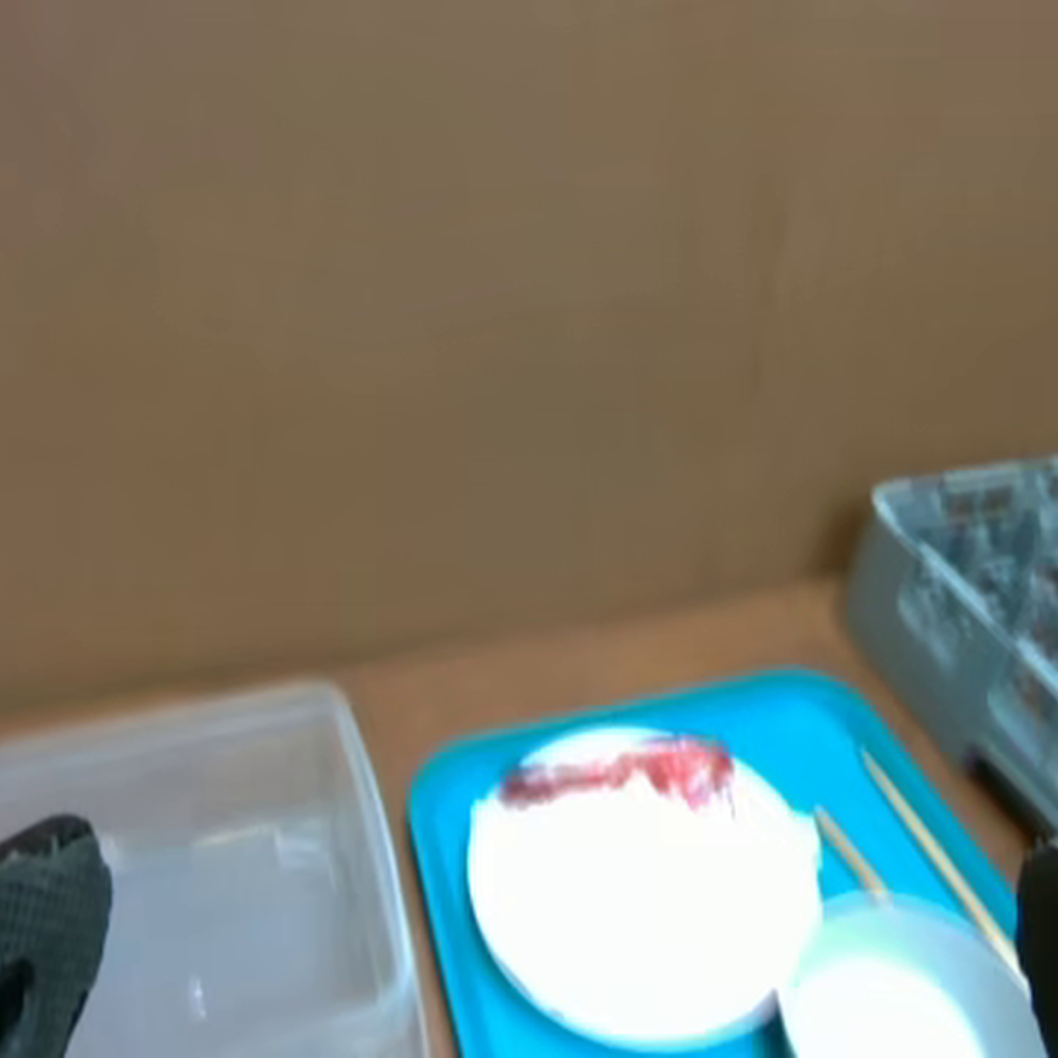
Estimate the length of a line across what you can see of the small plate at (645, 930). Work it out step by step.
Actual size: about 18.2 cm
Opposite edges: (485, 937), (817, 888)
Size in the image = sqrt((817 - 485)^2 + (937 - 888)^2) = 336 px
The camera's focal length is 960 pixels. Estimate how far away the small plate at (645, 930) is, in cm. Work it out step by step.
Distance = focal length * actual size / size in the image = 960 * 18.2 / 336 = 52.0 cm
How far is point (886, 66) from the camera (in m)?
0.533
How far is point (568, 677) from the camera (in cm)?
67.1
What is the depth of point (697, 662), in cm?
68.7
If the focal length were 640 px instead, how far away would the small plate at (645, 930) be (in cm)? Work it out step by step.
Distance = focal length * actual size / size in the image = 640 * 18.2 / 336 = 34.7 cm
